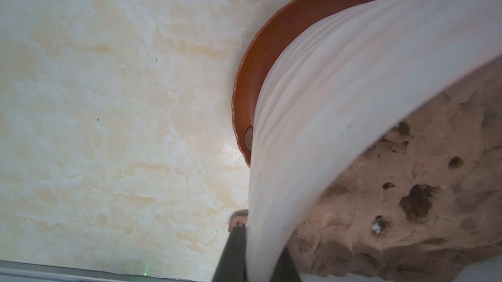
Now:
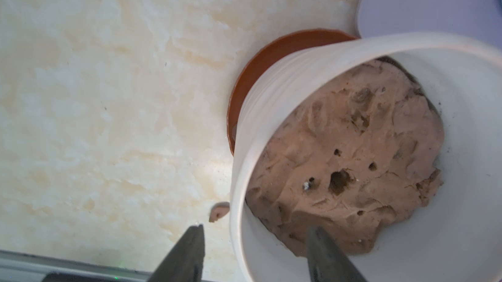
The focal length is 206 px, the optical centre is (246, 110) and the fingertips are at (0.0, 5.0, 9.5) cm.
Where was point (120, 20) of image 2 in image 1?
[93, 11]
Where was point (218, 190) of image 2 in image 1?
[235, 197]
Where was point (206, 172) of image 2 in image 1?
[220, 180]
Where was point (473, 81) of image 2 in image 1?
out of view
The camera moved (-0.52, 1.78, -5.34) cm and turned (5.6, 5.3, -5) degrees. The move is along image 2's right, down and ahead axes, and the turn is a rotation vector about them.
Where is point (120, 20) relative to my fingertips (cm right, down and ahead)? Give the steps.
Match in image 1: (93, 11)
Lens distortion: small
With the camera's turn undone = (93, 11) rotated by (-5.6, -5.3, 5) degrees = (78, 15)
Disparity in x = 78 - 120 = -42 px
Pixels from centre = 78 - 246 = -168 px
Depth = (focal length × move right - pixels from centre × move ahead) / disparity = (206 × (-0.52) - (-168) × (-5.34)) / (-42) = (-107.12 - 897.12) / (-42) = -1004.24 / (-42) = 23.9 cm
Right of the camera ≈ -14.8 cm
Down from the camera ≈ -9.9 cm
Offset = (right, down, depth) - fingertips = (-14.8, -9.9, 23.9) - (0.0, 5.0, 9.5) = (-14.8, -14.9, 14.4) cm
Would closing now pinch that exact spot? no
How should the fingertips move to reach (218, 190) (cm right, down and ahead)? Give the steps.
Match in image 1: (235, 197)
Lens distortion: small
With the camera's turn undone = (235, 197) rotated by (-5.6, -5.3, 5) degrees = (206, 221)
Disparity in y = 221 - 190 = 31 px
Pixels from centre = 221 - 110 = 111 px
Depth = (focal length × move down - pixels from centre × move ahead) / disparity = (206 × 1.78 - 111 × (-5.34)) / 31 = (366.68 - (-592.74)) / 31 = 959.42 / 31 = 30.9 cm
Right of the camera ≈ -4.2 cm
Down from the camera ≈ 11.2 cm
Offset = (right, down, depth) - fingertips = (-4.2, 11.2, 30.9) - (0.0, 5.0, 9.5) = (-4.2, 6.2, 21.4) cm
Would closing now pinch that exact spot? no
